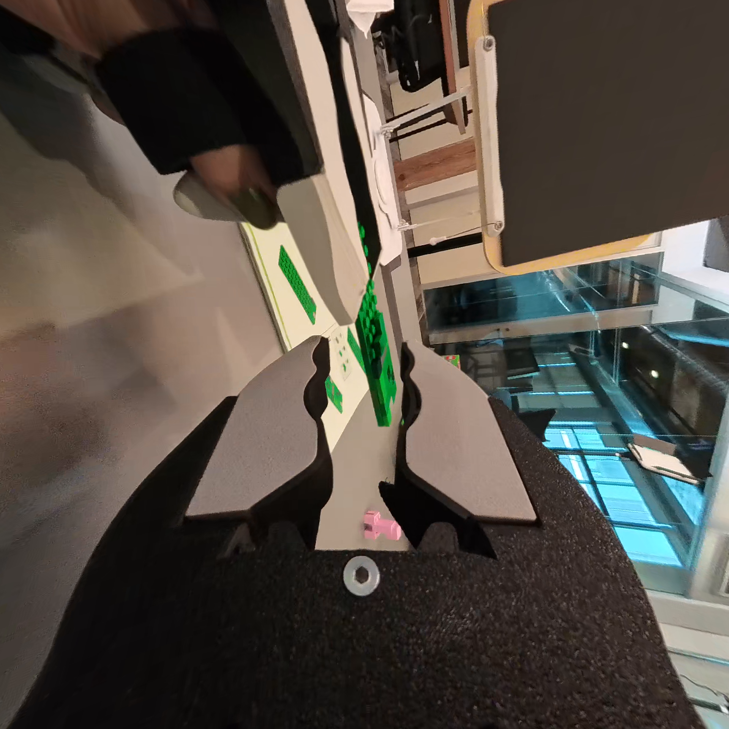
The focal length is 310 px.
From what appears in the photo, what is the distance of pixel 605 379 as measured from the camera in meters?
4.831

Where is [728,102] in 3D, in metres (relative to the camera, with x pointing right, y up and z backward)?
(0.431, 0.310, -0.363)

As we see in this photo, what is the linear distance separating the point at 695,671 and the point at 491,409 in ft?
15.957

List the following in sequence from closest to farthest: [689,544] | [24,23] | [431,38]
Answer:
[24,23] → [431,38] → [689,544]

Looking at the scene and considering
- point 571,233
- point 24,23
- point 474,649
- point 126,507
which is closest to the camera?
point 474,649

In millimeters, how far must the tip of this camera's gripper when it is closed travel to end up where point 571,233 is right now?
438

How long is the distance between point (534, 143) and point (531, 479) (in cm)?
47.2

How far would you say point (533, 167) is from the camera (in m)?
0.394

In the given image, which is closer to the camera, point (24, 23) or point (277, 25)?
point (277, 25)

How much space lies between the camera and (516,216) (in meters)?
0.418

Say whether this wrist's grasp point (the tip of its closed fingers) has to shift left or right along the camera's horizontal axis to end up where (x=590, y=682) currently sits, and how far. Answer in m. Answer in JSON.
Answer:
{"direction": "right", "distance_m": 0.029}

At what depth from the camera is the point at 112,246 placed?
0.133 meters

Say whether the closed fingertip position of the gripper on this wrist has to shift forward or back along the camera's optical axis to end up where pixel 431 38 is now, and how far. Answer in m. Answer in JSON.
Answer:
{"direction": "forward", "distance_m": 1.156}

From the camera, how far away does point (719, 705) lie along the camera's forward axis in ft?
3.598

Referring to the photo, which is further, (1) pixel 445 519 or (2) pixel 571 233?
(2) pixel 571 233

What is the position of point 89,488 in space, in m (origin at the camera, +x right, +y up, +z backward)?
(-0.108, -0.048, -0.120)

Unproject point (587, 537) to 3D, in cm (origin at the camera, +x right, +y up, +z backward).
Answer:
(4.3, -3.3, -5.9)

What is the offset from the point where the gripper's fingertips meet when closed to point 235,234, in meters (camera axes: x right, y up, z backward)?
(-0.084, 0.075, -0.056)

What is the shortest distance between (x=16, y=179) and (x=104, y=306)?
47 mm

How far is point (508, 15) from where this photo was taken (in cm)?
34.2

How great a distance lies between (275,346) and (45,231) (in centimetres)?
13.1

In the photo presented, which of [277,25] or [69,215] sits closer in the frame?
[277,25]

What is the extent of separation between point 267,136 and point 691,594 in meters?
4.827

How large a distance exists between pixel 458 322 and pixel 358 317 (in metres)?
4.158

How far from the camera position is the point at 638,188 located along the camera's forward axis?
0.400 metres

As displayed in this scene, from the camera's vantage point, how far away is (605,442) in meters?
4.680

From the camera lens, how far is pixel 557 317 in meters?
3.534
